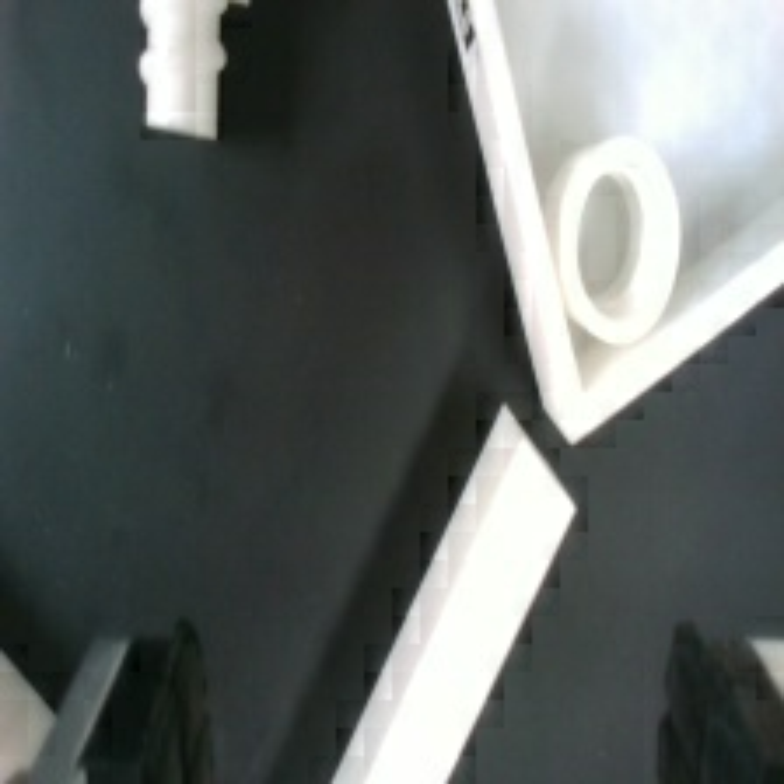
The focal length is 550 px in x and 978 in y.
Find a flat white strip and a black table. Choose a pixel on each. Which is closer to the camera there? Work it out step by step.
Flat white strip: at (491, 579), depth ≈ 16.8 cm
Black table: at (246, 421), depth ≈ 19.1 cm
Depths: 16.8 < 19.1
Closer to the camera: flat white strip
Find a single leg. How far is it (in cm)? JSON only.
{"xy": [183, 64], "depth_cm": 16.1}
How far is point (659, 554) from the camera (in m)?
0.20
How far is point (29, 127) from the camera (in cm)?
18.0
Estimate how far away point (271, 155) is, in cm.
18.2
